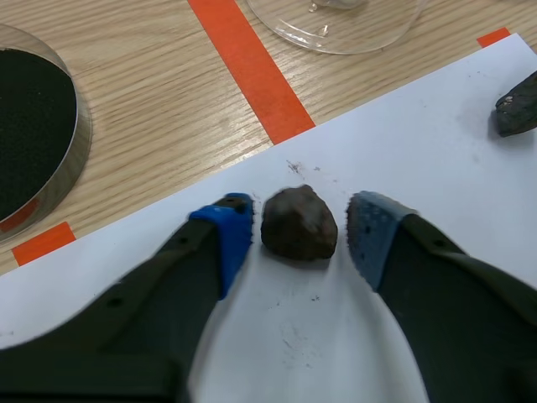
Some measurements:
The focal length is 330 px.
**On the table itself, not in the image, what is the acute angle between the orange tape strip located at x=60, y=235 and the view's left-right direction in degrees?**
~31 deg

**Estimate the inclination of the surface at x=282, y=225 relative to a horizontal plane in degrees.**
~58 deg

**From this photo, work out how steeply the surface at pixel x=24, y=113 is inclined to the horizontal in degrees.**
~1 deg

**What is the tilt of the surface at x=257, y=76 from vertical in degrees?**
~90 deg

